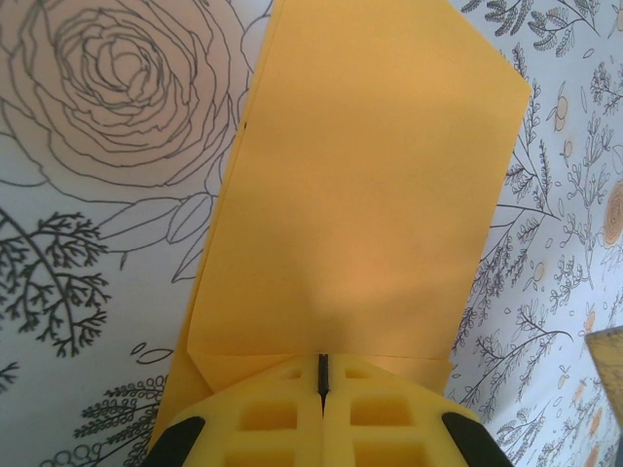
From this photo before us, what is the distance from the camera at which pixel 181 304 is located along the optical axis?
7.1 centimetres

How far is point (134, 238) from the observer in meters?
0.064

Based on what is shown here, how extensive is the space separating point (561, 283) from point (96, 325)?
201 mm

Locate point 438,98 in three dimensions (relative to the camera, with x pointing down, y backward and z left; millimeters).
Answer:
(-37, -104, -34)

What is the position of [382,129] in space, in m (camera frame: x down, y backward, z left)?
(-0.026, -0.093, -0.016)

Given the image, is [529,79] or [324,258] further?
[529,79]

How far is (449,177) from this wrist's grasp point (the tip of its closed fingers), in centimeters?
6.6

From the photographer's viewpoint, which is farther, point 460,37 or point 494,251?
point 494,251

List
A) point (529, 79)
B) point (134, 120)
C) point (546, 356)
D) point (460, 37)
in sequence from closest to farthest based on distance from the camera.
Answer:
1. point (134, 120)
2. point (460, 37)
3. point (529, 79)
4. point (546, 356)

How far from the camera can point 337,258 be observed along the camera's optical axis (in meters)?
0.091

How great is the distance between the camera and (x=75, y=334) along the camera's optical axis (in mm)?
61

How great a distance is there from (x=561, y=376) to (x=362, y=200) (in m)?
0.194

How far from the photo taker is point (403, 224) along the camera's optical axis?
0.339 ft

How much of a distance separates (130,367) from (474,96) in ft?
0.374

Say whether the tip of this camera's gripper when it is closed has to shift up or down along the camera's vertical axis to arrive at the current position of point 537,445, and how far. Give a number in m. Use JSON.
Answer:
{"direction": "down", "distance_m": 0.082}

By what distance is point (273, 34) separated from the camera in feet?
0.238

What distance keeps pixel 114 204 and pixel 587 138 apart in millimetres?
199

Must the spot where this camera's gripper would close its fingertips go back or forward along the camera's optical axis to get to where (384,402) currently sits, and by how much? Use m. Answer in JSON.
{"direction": "back", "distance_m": 0.022}

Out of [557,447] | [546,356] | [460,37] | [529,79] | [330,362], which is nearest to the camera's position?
[330,362]

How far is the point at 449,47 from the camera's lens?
0.103 metres

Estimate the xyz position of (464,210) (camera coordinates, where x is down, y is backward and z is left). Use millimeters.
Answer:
(-7, -120, -48)

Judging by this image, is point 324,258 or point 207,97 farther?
point 324,258

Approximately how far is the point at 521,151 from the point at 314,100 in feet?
0.316

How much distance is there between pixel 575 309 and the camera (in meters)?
0.206

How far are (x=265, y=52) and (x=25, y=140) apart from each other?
0.043 m

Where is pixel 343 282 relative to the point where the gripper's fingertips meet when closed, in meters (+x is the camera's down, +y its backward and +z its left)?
(-0.022, 0.000, -0.005)

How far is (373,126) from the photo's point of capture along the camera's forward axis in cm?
9.1
